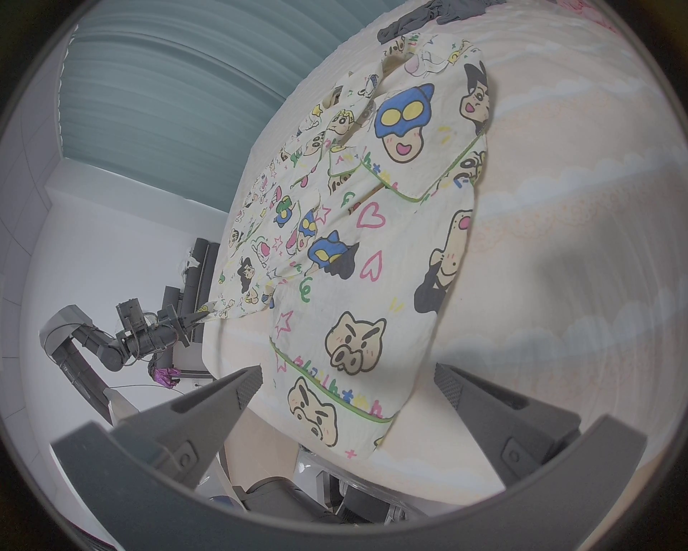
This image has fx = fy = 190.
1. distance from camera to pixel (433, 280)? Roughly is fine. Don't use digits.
ten centimetres
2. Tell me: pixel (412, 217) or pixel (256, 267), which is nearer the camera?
pixel (412, 217)
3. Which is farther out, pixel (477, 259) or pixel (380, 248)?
pixel (380, 248)
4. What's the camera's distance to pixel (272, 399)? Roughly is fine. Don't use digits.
twenty centimetres
